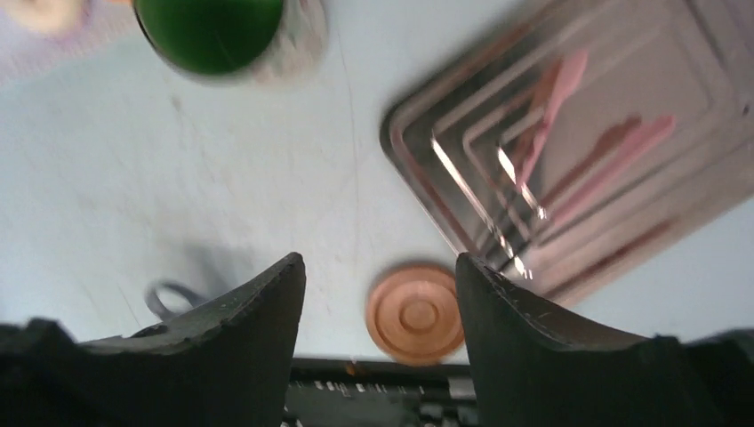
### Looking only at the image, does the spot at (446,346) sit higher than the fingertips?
no

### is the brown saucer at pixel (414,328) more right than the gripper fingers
yes

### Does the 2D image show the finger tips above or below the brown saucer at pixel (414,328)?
above

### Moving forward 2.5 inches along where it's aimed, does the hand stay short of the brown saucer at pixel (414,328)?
yes

